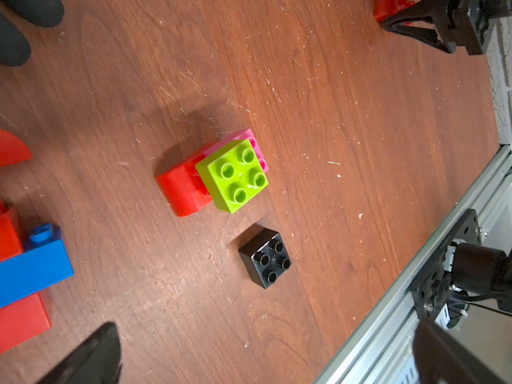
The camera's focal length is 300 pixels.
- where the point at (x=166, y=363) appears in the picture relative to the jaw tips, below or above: below
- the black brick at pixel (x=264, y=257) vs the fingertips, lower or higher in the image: higher
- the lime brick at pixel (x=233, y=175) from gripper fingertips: 3.6in
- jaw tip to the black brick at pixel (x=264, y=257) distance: 5.7in
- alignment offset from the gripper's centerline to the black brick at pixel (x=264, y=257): left: 0.2in; down: 3.4in
